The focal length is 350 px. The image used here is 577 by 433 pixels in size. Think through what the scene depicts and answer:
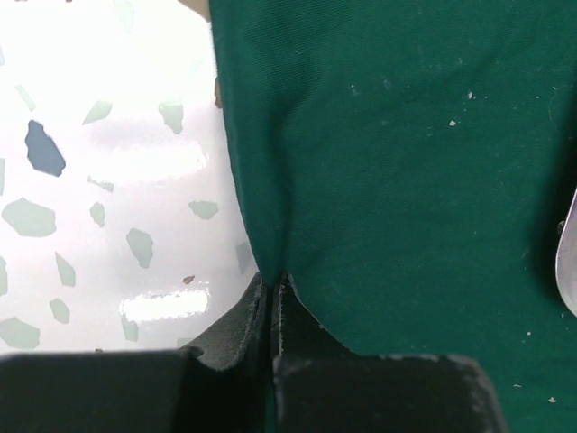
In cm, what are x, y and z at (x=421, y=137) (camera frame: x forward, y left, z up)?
(13.6, -4.9, 3.2)

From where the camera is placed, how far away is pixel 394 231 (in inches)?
5.66

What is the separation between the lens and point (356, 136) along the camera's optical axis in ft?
0.442

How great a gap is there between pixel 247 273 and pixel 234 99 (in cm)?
6.9

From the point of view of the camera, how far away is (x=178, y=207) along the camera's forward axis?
0.459ft

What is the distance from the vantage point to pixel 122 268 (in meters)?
0.142

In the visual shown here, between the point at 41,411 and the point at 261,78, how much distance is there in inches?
4.53

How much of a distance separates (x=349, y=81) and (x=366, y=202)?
4.6 centimetres

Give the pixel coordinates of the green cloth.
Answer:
(387, 162)

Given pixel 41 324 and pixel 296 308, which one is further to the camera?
pixel 41 324

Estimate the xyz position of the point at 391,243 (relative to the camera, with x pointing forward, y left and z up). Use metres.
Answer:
(0.145, -0.040, -0.010)

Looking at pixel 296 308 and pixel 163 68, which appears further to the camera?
pixel 163 68

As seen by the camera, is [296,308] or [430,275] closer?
[296,308]

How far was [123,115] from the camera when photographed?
0.132m

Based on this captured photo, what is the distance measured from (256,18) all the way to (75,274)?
0.121 m

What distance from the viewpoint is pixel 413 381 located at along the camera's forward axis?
0.032 m

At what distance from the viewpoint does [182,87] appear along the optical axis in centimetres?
13.2

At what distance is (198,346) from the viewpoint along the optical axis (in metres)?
0.077
